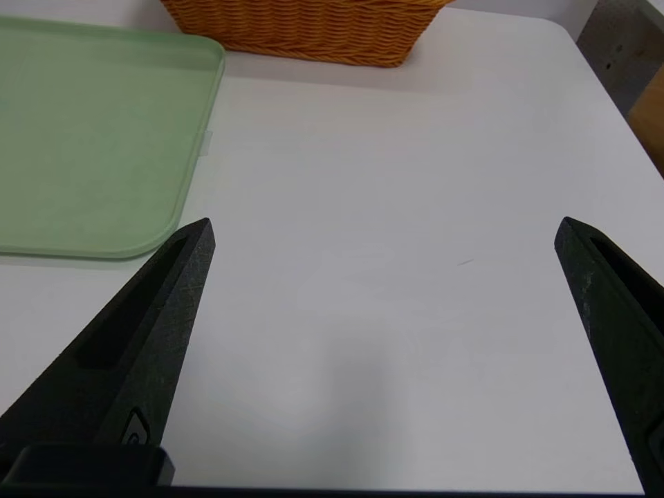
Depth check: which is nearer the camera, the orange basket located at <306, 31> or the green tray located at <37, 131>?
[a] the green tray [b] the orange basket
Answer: [a] the green tray
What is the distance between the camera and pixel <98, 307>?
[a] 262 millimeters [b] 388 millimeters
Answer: [a] 262 millimeters
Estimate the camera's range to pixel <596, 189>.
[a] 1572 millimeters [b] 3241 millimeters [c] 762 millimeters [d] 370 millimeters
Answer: [d] 370 millimeters
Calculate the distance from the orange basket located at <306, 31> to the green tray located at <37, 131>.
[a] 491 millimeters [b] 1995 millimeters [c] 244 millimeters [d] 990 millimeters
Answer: [c] 244 millimeters
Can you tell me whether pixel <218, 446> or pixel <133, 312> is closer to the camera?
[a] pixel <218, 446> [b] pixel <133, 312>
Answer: [b] pixel <133, 312>
